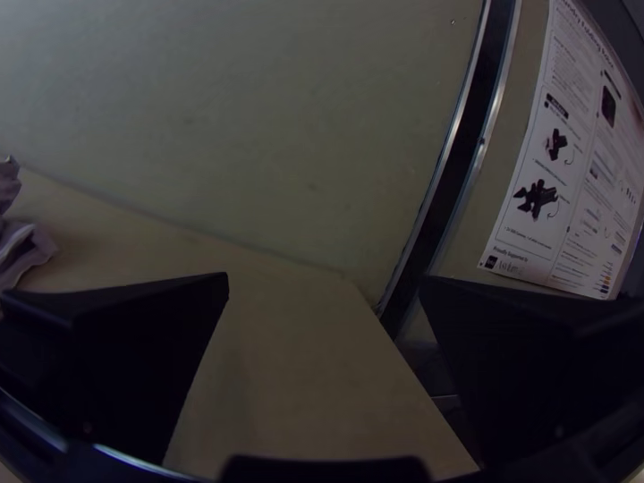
depth check: the point at (115, 225) beyond the point at (525, 140)? Answer in JSON. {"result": false}
The point at (389, 203) is how far from the camera in cm? Answer in JSON. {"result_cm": 60.4}
The point at (118, 12) or the point at (429, 435): which one is farther away from the camera? Answer in JSON. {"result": "point at (118, 12)"}
Which object lies further away from the lens, the point at (95, 88) or the point at (343, 450)? Answer in JSON. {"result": "point at (95, 88)"}
how far between the point at (115, 225) and the point at (343, 450)
Use cm. Answer in JSON. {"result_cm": 43.4}
